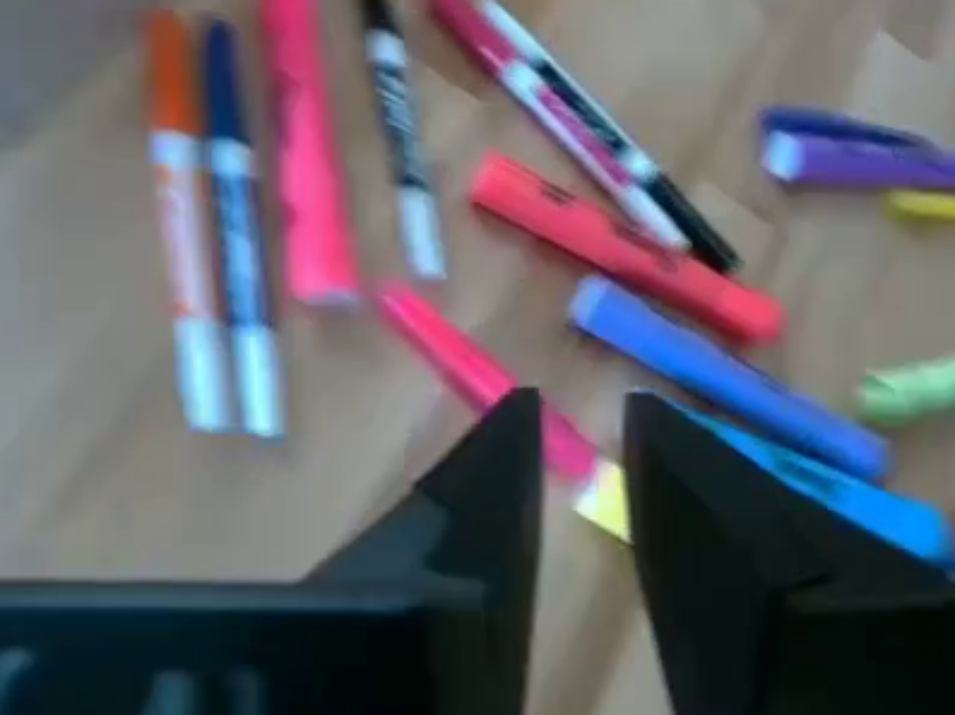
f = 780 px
[request] Fill the blank with left or right so the sentence is incorrect for the camera view: 'The gripper is not to the ___ of the blue marker near (234,167).'
[reply] right
[request] To push the purple marker near (821,160) away from the blue marker near (234,167), should I put my hand on the left or right side of the purple marker near (821,160), as seen from the camera?
[reply] left
[request] Suppose someone pokes the purple marker near (821,160) so it slides left in the picture; does it go away from the centre or toward the centre of the frame?
[reply] toward the centre
